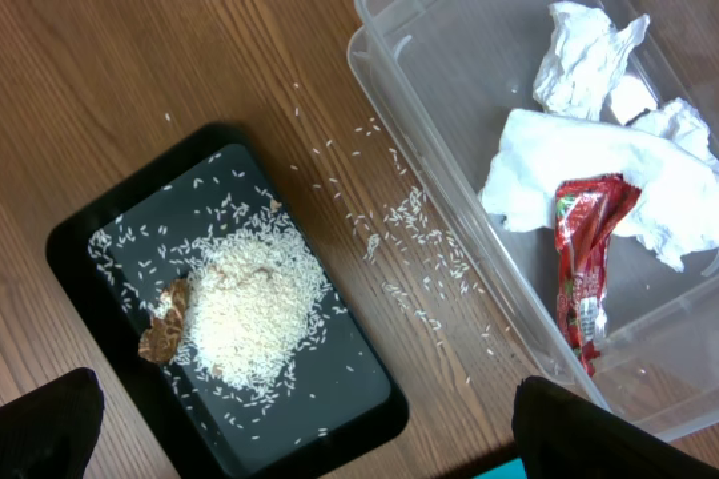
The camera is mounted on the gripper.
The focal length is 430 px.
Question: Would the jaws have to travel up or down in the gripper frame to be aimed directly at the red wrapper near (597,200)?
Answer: down

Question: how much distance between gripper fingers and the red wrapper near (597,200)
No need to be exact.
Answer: approx. 290 millimetres

